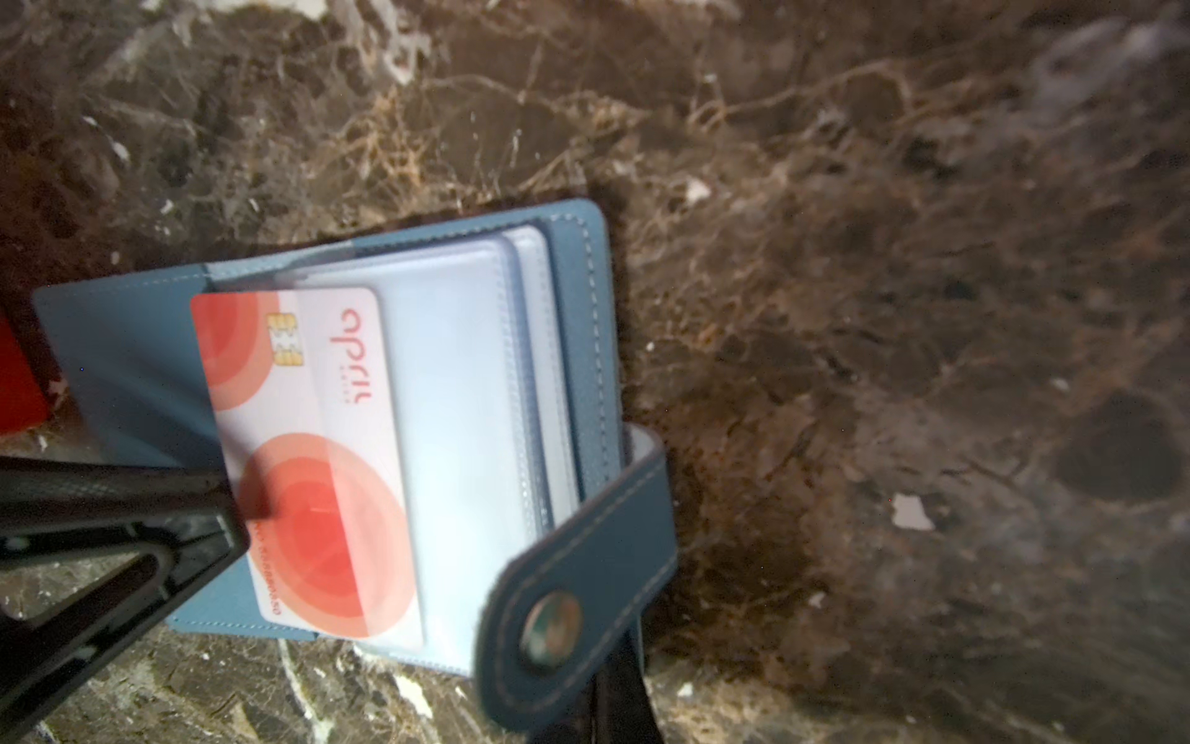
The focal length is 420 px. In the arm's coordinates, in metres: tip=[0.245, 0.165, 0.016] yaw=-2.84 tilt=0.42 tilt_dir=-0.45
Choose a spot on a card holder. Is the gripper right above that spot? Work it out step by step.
Card holder: at (118, 323)
Going straight down, the gripper lands at: (594, 604)
Gap right in the picture ≈ -0.130 m
Gap up in the picture ≈ 0.063 m
Picture right, in the arm's axes = (cos(yaw), sin(yaw)) = (cos(-2.84), sin(-2.84)) = (-0.955, -0.297)
Picture up, in the arm's axes = (-sin(yaw), cos(yaw)) = (0.297, -0.955)
Move = gap right × picture right + gap up × picture up = -0.130 × (-0.955, -0.297) + 0.063 × (0.297, -0.955) = (0.143, -0.022) m
Goal = tip + move = (0.245, 0.165) + (0.143, -0.022) = (0.388, 0.143) m
Length of the move = √(0.143² + (-0.022)²) = 0.145 m
Lined up (within 0.02 m)? 0.145 ≥ 0.02, so no
